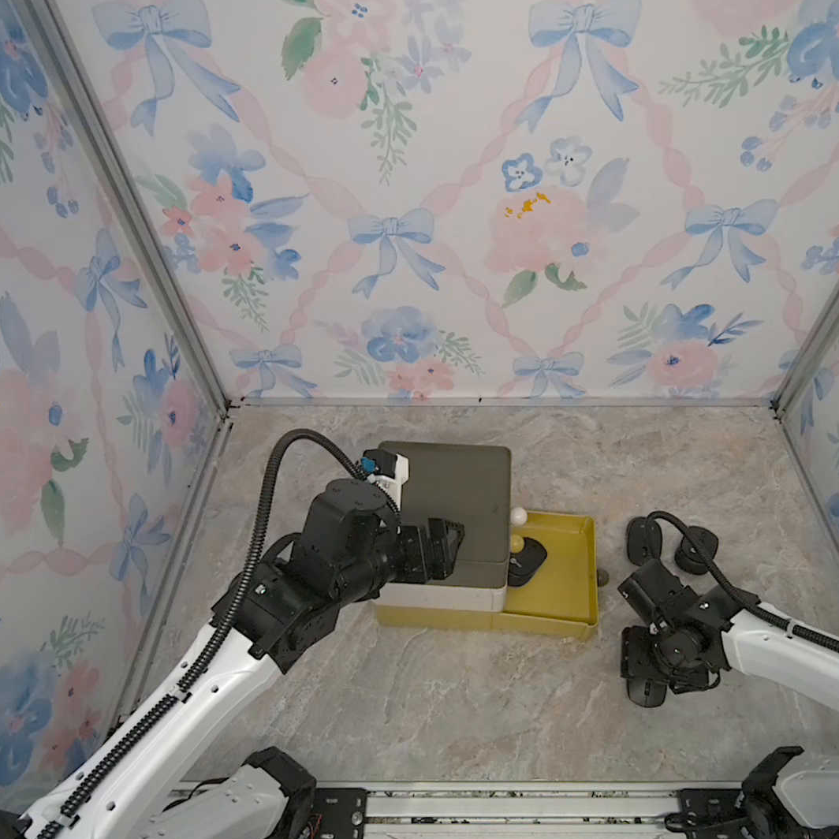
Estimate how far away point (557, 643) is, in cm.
91.3
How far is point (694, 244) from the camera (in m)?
1.007
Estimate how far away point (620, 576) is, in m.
0.986
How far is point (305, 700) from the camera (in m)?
0.860
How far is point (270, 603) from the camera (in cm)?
49.0
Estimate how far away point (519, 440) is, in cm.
117.8
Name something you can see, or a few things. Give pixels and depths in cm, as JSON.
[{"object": "aluminium base rail", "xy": [452, 828], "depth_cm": 76.3}]
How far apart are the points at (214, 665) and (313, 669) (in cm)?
45.6
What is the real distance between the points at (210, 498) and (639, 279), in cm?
88.5
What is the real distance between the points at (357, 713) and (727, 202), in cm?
97.9
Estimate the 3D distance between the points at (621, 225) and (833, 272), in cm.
40.0
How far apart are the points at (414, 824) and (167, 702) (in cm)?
47.2
